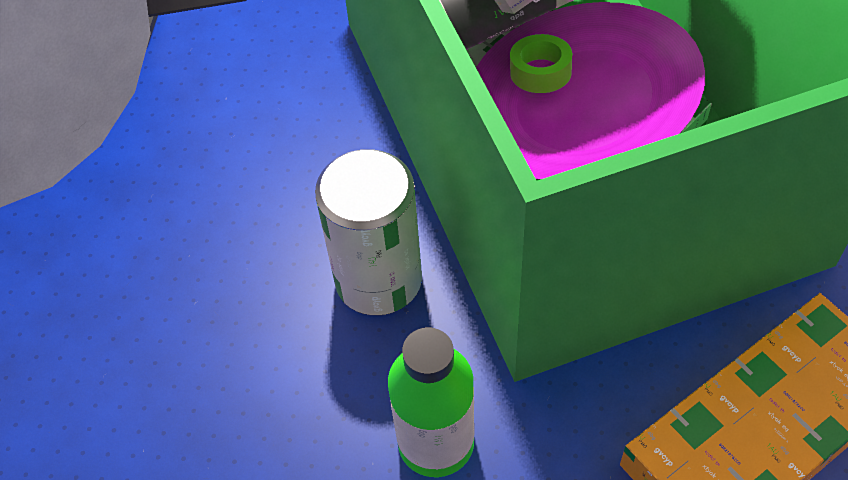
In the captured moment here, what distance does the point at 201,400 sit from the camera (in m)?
0.75

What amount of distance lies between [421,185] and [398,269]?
129 mm

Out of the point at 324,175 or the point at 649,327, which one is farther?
the point at 649,327

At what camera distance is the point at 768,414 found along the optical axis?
69.1 cm

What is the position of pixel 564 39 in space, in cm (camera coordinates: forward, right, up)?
(85.8, 11.4, 16.3)

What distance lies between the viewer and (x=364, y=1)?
0.84 metres

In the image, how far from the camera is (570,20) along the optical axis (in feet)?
2.83

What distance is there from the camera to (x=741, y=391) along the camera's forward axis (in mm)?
700

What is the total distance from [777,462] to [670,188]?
20.0 centimetres

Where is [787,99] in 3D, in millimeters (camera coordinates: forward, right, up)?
(597, 205, 79)

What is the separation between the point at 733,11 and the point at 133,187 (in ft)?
1.61

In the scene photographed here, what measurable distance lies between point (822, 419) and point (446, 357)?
261 mm

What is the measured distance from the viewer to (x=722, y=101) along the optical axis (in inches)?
33.67

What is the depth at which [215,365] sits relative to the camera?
0.77 meters

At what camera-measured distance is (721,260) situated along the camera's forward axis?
71.1cm

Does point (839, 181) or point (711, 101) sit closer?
point (839, 181)

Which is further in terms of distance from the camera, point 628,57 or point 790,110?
point 628,57
